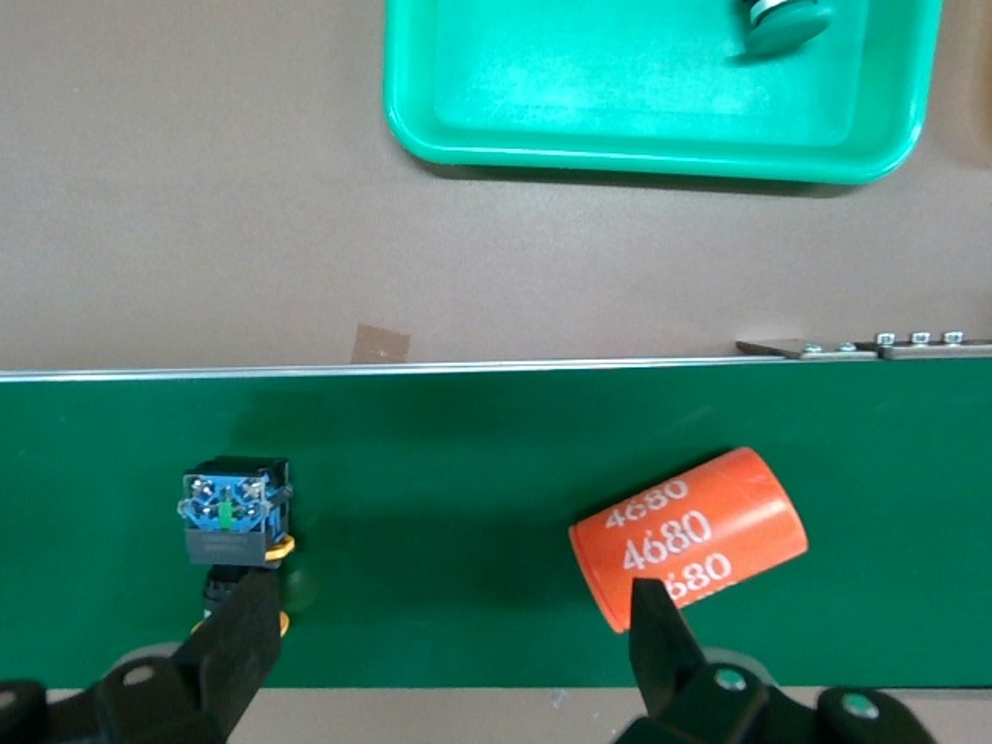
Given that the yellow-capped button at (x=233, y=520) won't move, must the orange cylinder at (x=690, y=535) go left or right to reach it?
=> Left
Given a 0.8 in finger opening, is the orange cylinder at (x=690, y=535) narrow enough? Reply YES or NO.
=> NO
